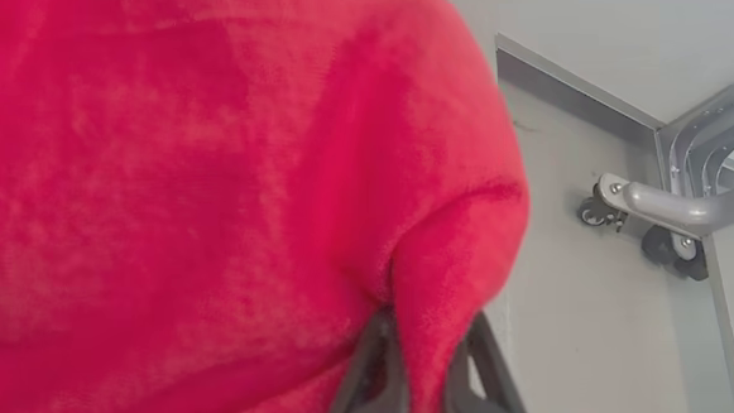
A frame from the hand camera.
[request] How much distance lies between the surface at x=572, y=66 and the surface at x=589, y=152, point to point?
A) 12 cm B) 21 cm C) 38 cm
[reply] A
[request] How much distance lies between the surface at x=663, y=279 and the surface at x=603, y=387, point to point?
A) 39 cm B) 22 cm
[reply] B
[request] How much distance lies between the surface at x=580, y=243 and the surface at x=646, y=349, point to point?
A) 24 cm B) 38 cm C) 16 cm
[reply] C
[request] What's the z-distance of the surface at x=572, y=66 from the camera?
A) 135 cm B) 81 cm
[reply] B
